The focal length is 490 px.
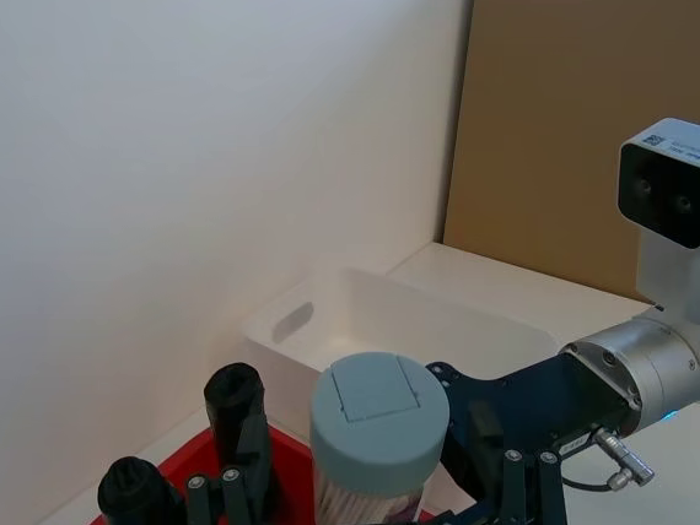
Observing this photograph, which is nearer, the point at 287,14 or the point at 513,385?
the point at 513,385

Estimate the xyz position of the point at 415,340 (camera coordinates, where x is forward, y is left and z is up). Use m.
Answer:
(0.626, -0.085, -0.101)

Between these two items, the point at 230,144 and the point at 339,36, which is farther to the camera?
the point at 339,36

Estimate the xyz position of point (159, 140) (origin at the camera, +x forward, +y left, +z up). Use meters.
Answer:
(0.427, 0.169, 0.108)

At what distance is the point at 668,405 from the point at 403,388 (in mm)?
172

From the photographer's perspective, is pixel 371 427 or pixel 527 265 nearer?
pixel 371 427

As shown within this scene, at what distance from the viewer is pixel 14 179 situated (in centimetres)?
34.1

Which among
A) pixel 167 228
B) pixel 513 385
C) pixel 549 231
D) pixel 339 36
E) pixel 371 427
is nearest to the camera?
pixel 371 427

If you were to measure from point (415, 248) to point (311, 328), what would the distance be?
0.365 m

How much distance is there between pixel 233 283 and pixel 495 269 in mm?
521

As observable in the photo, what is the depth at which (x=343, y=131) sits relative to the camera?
64.4cm

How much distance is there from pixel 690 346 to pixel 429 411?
0.182 m

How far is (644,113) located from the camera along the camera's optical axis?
0.713 m

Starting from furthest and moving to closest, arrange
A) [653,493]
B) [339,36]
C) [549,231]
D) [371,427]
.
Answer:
1. [549,231]
2. [339,36]
3. [653,493]
4. [371,427]

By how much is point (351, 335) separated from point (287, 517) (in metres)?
0.278

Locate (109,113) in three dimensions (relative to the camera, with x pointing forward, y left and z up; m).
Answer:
(0.384, 0.192, 0.119)

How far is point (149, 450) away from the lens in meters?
0.520

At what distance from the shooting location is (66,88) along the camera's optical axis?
353 mm

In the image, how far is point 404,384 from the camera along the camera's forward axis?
17.6cm

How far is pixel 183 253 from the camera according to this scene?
0.485m

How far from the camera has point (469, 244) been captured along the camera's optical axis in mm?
939

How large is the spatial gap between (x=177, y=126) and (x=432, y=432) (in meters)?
0.377

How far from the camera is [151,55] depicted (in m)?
0.398
